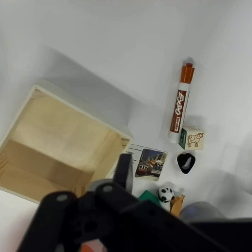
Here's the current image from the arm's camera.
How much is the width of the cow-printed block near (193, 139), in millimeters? 36 mm
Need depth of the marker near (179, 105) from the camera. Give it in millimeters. 377 mm
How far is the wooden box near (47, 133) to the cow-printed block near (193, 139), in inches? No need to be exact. 8 in
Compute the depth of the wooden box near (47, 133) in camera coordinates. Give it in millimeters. 357 mm
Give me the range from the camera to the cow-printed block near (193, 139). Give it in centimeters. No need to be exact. 39 cm
